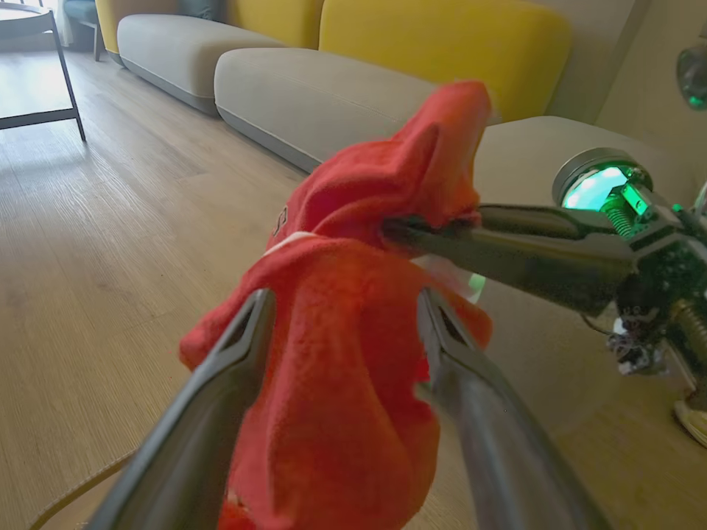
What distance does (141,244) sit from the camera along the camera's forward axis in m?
0.949

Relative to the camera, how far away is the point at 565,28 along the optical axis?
1.240 m

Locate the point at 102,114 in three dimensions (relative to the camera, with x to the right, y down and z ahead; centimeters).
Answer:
(-116.9, -70.2, 162.5)

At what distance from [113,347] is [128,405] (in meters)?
0.143

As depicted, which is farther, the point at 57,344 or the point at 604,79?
the point at 604,79

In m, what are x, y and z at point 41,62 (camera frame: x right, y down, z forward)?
(-1.985, -1.285, 2.164)

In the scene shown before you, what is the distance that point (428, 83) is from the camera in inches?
51.04

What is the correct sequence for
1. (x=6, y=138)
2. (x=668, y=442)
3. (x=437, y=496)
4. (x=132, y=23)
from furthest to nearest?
(x=132, y=23), (x=6, y=138), (x=668, y=442), (x=437, y=496)

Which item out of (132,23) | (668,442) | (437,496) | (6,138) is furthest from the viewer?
(132,23)

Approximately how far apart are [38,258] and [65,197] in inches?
12.14

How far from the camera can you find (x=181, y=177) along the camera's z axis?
125.1 cm

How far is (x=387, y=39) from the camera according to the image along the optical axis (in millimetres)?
1509

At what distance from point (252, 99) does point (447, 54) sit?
30.80 inches

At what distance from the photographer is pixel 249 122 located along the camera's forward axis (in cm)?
144.3

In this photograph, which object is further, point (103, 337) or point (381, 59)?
point (381, 59)

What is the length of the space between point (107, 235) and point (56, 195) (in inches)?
11.72

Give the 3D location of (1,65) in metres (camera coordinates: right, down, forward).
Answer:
(-2.111, -1.191, 2.014)

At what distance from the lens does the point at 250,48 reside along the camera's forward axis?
1.556 meters

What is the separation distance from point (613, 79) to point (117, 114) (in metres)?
2.242

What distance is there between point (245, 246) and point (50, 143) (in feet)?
3.332

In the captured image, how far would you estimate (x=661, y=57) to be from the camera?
1347 millimetres

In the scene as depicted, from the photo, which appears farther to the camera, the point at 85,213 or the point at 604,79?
the point at 604,79

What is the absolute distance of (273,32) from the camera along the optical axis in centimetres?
194.2
